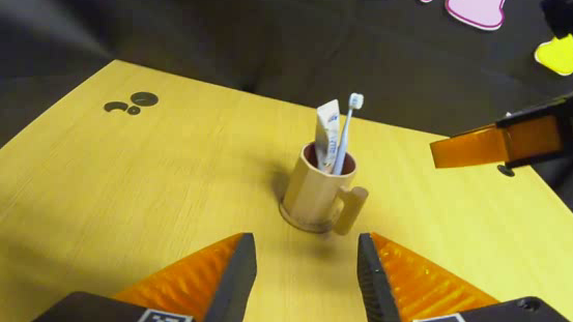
Q: Tell me if the spot at pixel (349, 168) is farther away than the spot at pixel (132, 50). (Y/N)
A: N
Q: Which is closer to the camera if you compare the spot at pixel (187, 253) and the spot at pixel (392, 35)?
A: the spot at pixel (187, 253)
Q: For my depth test, please say which of the spot at pixel (422, 6) and the spot at pixel (111, 213) is the farther object.
A: the spot at pixel (422, 6)
Q: How far away does the spot at pixel (99, 226) sit from the point where this was shot?
A: roughly 0.355 m
Q: How far does the spot at pixel (187, 253) sit from the spot at pixel (392, 35)?
A: roughly 0.555 m
Q: Any idea how far the spot at pixel (111, 213) is from the spot at pixel (132, 50)?
A: roughly 0.449 m
